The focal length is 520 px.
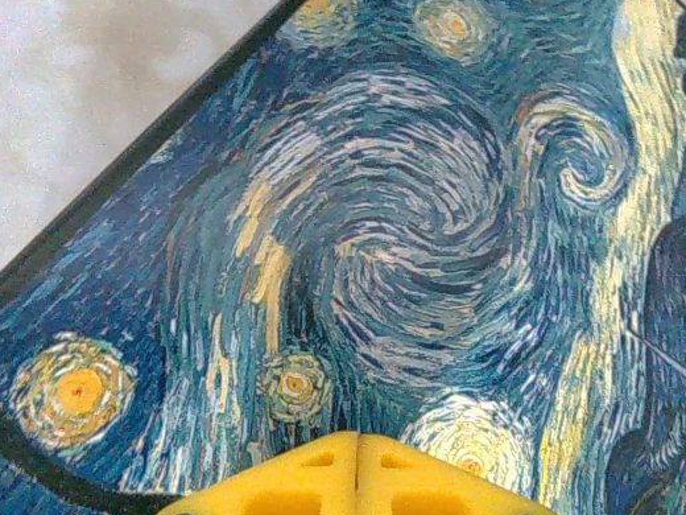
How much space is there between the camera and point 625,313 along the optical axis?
124 millimetres

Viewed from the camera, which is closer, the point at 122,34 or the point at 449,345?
the point at 449,345

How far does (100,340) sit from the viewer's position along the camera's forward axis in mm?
91

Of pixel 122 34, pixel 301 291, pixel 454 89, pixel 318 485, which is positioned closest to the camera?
pixel 318 485

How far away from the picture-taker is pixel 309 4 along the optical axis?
12.3cm

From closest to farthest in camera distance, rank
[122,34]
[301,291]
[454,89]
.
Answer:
[301,291] → [454,89] → [122,34]

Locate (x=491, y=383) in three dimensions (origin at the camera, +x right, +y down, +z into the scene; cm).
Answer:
(3.2, 2.7, 10.9)

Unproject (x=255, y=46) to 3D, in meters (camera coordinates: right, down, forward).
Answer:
(-0.019, -0.046, 0.116)

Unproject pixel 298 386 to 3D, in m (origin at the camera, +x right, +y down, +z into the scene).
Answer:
(-0.008, 0.024, 0.098)

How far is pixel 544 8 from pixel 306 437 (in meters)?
0.128

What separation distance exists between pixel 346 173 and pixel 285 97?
0.021 metres

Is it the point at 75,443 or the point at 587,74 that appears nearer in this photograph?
the point at 75,443

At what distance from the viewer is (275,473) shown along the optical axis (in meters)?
0.075

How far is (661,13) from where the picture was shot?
15.4 centimetres

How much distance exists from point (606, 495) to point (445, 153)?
0.084m

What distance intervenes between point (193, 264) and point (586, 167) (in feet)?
0.325

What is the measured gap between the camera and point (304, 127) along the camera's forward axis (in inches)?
4.44

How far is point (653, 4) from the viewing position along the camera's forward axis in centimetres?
15.4

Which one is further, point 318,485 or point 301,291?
point 301,291

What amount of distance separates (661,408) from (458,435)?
0.179 feet

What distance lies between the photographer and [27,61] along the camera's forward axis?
0.571ft

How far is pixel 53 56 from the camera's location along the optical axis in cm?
17.7

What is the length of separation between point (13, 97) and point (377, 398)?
0.508 ft
